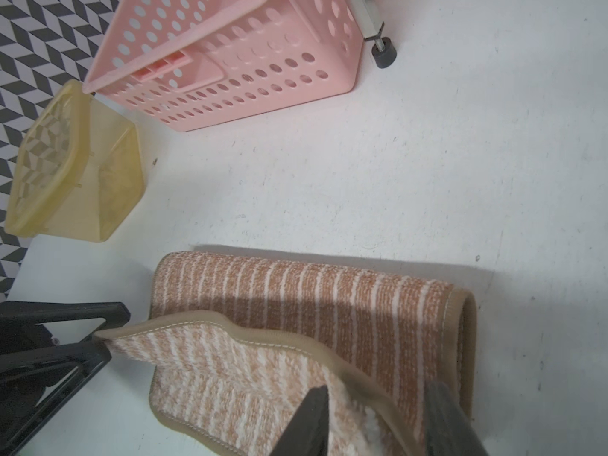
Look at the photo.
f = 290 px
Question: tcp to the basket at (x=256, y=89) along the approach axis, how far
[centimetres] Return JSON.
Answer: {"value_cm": 17.1}

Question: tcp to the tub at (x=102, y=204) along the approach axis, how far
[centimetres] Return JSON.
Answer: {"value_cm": 22.2}

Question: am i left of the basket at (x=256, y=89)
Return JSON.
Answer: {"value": false}

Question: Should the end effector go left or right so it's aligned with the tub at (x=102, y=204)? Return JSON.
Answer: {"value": "left"}

